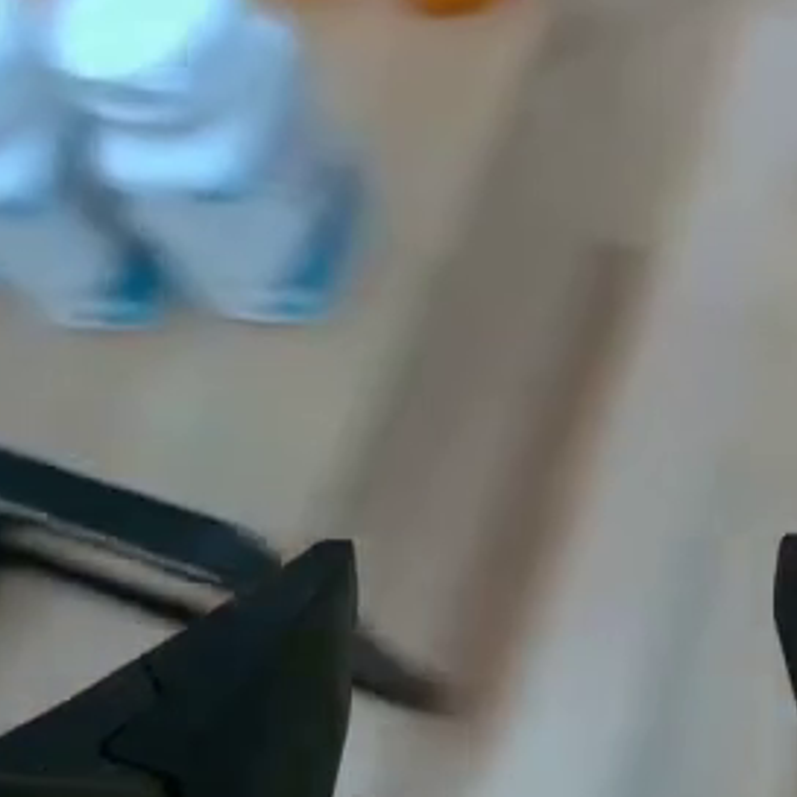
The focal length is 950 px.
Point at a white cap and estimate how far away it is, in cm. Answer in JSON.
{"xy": [147, 39], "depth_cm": 18.2}
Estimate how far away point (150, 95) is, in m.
0.182
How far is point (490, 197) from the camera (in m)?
0.441
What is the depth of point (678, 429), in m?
0.376
